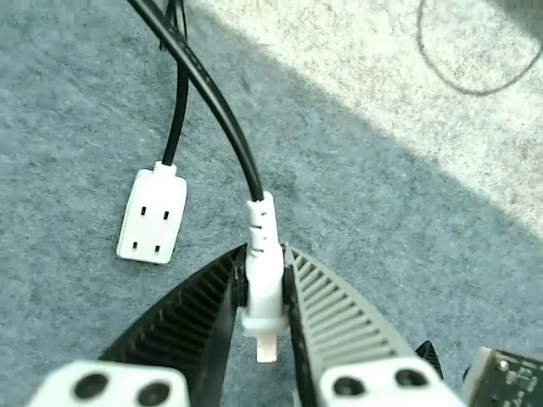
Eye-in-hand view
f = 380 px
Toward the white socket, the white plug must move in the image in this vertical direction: up.
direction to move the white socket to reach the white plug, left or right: right
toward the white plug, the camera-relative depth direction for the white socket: closer
